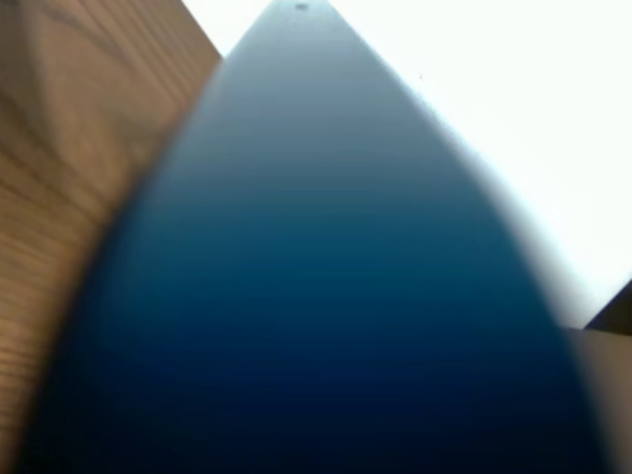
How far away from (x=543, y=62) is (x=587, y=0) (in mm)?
46

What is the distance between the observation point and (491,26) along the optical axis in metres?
0.298

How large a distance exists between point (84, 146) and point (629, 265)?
0.569m

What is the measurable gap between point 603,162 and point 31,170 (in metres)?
0.406

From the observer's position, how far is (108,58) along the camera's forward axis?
0.255 metres

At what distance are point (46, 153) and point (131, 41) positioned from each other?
0.086 metres

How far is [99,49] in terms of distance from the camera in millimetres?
249

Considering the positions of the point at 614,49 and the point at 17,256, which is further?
the point at 614,49

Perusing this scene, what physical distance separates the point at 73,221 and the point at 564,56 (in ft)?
1.000

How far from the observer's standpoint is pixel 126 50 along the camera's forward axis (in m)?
0.268

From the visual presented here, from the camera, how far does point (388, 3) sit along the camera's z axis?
29.1cm

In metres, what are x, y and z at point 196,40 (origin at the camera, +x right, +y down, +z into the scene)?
(-0.081, -0.133, 0.325)

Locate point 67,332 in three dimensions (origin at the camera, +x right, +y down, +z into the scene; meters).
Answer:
(-0.131, 0.050, 0.251)

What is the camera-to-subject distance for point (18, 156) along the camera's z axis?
0.213 meters

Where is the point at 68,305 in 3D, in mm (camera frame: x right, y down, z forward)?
(-130, 36, 251)

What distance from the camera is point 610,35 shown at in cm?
29.4

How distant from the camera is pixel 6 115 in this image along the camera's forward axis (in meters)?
0.205

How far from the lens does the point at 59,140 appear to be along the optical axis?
232 millimetres

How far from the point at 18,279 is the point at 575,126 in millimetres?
373
